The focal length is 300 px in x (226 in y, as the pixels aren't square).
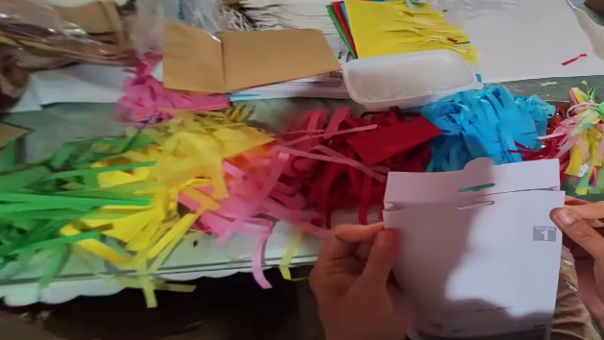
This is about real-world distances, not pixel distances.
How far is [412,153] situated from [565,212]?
241mm

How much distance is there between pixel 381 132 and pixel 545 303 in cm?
31.9

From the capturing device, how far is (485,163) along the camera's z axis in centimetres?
19.4

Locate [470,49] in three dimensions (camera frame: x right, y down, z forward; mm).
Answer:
(287, -300, 484)

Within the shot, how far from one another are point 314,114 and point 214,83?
0.139 meters

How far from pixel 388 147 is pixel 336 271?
20.7cm

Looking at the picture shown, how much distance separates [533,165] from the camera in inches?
7.50

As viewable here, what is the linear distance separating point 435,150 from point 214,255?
0.307 meters

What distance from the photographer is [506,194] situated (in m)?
0.209

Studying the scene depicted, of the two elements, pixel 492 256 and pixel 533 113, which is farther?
pixel 533 113

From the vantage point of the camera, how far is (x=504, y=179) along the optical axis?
7.96 inches

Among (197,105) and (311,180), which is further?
(197,105)

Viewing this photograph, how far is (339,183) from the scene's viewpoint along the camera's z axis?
401 millimetres

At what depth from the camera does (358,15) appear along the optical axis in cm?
46.8

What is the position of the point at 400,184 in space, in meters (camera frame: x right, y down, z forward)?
(0.067, 0.017, 0.226)

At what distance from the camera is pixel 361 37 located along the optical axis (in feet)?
1.590

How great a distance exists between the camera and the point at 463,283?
26.2 centimetres

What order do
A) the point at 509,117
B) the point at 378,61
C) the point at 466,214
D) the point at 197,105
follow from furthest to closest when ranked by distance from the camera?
1. the point at 197,105
2. the point at 378,61
3. the point at 509,117
4. the point at 466,214

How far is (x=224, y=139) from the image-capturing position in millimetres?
465

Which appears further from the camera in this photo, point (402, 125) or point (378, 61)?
point (378, 61)

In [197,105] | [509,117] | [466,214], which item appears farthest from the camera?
[197,105]

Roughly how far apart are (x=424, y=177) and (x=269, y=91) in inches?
16.15

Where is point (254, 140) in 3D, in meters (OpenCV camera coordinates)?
(-0.057, -0.050, 0.454)
